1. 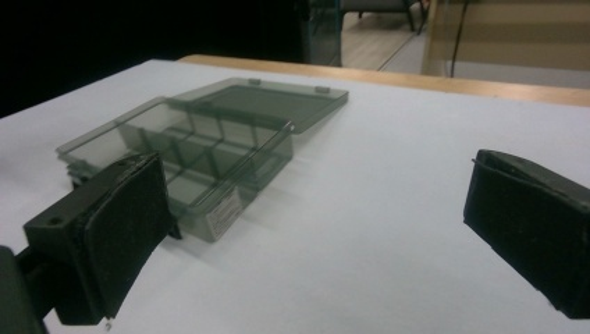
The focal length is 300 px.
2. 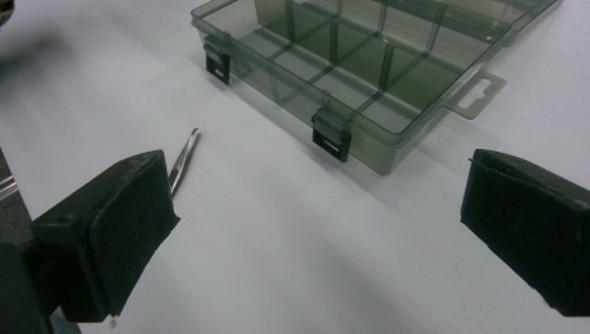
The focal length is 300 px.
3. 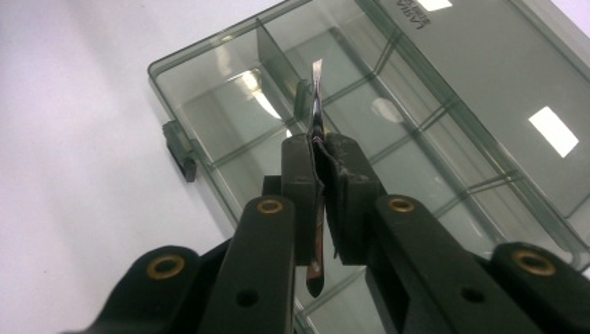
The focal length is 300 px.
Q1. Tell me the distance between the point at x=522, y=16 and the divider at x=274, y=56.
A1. around 199 millimetres

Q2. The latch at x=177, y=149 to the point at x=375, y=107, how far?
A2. around 124 millimetres

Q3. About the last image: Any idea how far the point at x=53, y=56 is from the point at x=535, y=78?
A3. around 329 millimetres

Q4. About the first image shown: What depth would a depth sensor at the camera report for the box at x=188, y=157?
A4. around 298 millimetres

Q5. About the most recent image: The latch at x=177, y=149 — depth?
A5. around 149 millimetres

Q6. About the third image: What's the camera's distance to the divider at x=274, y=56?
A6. around 171 millimetres

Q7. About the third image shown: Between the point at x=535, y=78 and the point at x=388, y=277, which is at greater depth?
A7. the point at x=535, y=78

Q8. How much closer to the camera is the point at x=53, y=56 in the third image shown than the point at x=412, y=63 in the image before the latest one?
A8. 45 millimetres

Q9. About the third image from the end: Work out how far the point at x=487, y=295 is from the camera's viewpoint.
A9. around 176 millimetres

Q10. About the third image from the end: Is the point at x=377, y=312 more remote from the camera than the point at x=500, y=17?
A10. no

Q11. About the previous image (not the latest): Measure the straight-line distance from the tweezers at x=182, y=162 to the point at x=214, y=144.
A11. around 25 millimetres

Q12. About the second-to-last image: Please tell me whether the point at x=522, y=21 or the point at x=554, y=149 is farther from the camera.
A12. the point at x=522, y=21

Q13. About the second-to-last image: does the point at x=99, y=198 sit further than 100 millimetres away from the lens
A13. no

